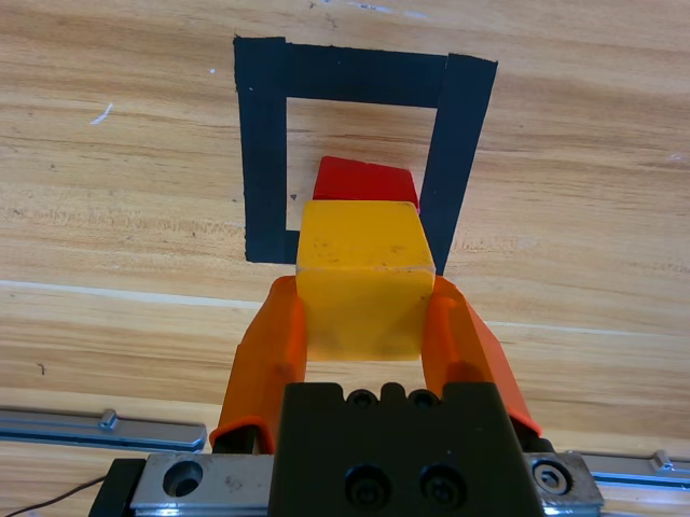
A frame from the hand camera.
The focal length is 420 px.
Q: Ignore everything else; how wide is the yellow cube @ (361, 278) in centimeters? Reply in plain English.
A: Looks like 4.1 cm.
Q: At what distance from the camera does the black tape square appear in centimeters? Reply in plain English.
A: 18.9 cm.
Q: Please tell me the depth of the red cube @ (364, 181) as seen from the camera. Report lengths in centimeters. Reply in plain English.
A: Estimated at 17.6 cm.
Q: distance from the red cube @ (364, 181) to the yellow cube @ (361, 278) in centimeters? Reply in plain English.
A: About 6.4 cm apart.
